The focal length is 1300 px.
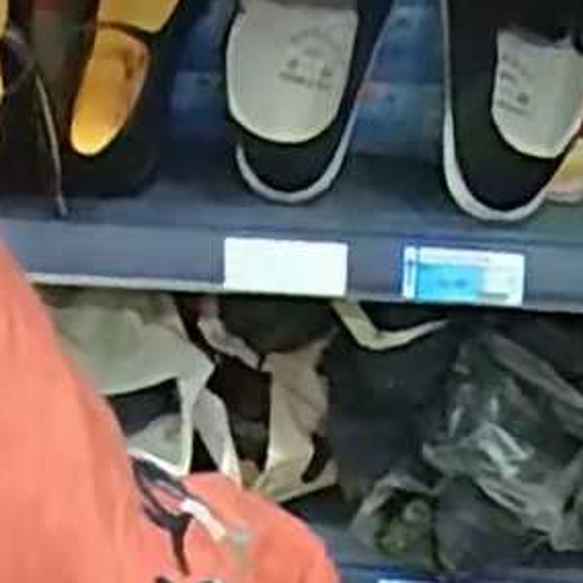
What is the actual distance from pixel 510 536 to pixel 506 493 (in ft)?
0.121

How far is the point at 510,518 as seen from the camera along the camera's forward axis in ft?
3.232

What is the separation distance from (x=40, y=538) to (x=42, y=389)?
0.029 m

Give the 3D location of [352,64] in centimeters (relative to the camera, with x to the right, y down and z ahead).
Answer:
(4.6, -16.7, 98.0)

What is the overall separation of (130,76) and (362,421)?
1.153 ft

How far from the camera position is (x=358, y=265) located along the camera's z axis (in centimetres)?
90.5

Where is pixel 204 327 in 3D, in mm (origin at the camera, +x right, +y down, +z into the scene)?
(-72, 30, 1097)

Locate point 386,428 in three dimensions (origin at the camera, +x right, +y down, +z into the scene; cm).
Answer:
(8.1, 11.6, 109.9)

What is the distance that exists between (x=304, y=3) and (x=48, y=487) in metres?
0.736

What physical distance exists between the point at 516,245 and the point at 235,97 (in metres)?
0.215

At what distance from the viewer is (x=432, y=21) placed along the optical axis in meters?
1.009

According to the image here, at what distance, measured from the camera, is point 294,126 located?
0.891 meters

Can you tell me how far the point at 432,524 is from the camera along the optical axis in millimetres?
1008

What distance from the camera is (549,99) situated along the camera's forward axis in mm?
919

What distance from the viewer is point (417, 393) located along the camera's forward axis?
106.4 cm

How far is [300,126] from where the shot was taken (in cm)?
88.5

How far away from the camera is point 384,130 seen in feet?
3.434

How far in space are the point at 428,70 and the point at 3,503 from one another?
0.825 m
